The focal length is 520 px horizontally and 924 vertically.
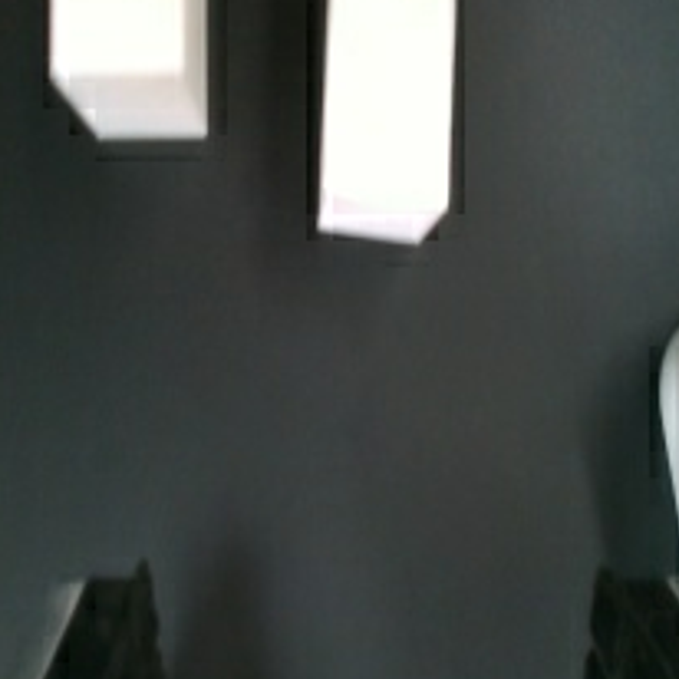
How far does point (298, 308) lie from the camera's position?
0.152 meters

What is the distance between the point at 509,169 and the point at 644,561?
0.077m

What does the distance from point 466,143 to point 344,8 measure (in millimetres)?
50

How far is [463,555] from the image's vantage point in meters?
0.153

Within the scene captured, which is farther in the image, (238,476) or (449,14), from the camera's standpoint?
(238,476)

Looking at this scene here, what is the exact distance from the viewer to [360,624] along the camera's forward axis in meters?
0.150

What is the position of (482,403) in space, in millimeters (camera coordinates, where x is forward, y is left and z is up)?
(155, -43, -11)

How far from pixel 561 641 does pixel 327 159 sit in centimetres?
10.5

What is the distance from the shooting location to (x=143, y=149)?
5.93 inches

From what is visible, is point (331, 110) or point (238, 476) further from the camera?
point (238, 476)

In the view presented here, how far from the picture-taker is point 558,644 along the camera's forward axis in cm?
15.4

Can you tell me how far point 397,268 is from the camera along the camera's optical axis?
0.154 meters

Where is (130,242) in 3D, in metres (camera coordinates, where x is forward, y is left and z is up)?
(0.149, 0.060, 0.016)

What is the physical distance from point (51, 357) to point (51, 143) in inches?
1.36

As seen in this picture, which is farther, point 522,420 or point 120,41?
point 522,420

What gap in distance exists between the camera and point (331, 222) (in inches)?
5.72

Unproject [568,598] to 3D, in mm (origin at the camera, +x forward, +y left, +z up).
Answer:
(154, -67, -43)

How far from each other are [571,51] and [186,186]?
0.388 feet

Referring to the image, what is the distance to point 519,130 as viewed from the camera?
0.519 feet

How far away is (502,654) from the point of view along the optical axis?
0.152m

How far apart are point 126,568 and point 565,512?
0.417ft
